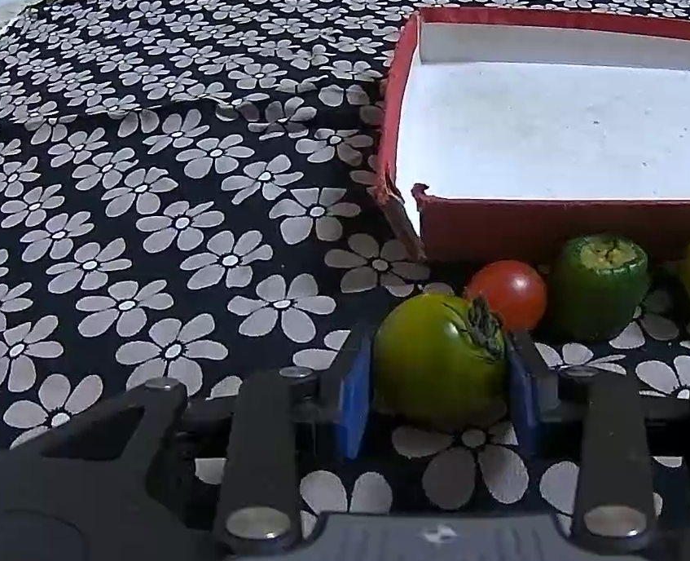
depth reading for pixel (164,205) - 26.8 cm
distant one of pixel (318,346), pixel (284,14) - pixel (284,14)
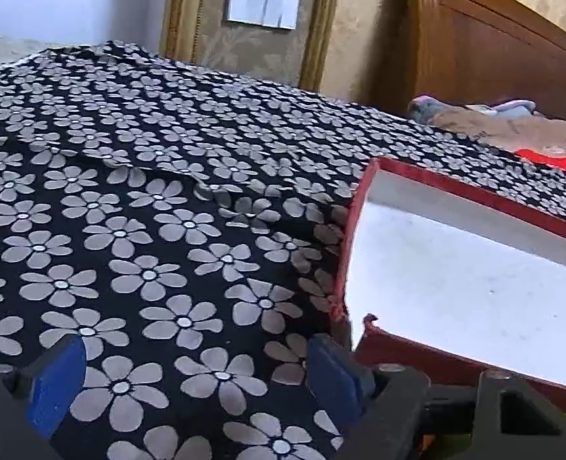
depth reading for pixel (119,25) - 91.3 cm
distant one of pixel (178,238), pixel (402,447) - pixel (178,238)
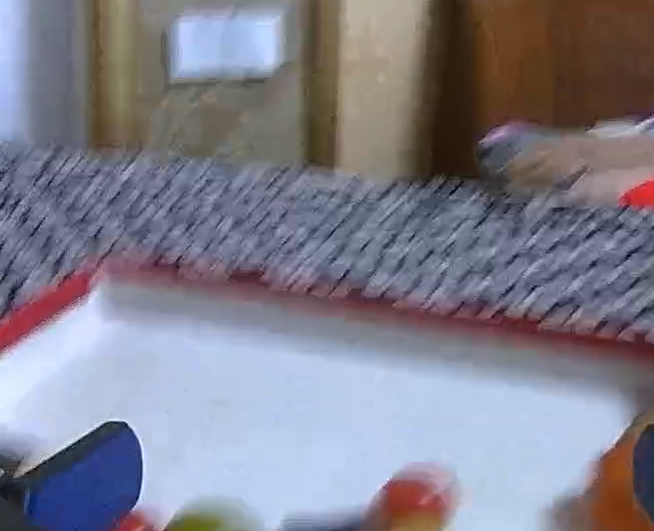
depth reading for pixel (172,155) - 112.0 cm
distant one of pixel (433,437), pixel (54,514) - pixel (433,437)
